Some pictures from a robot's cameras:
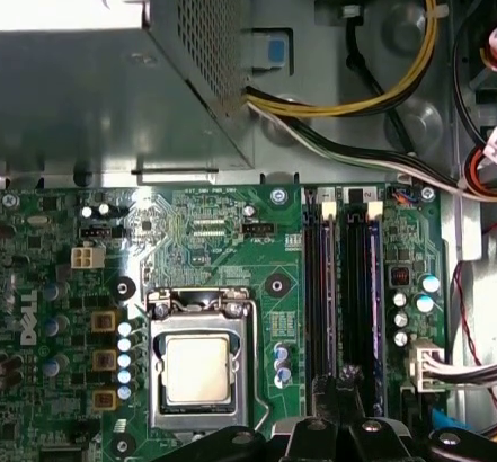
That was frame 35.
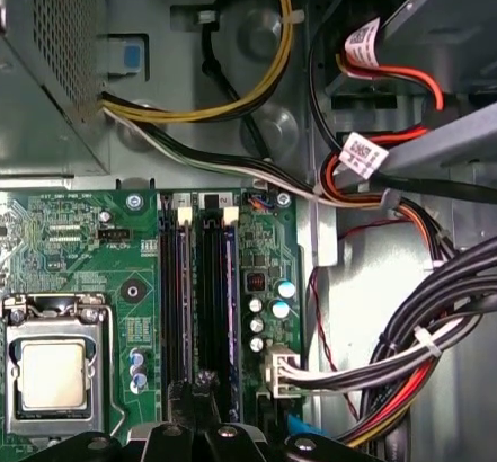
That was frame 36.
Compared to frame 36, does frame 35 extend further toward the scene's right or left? left
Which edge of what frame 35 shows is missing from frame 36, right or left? left
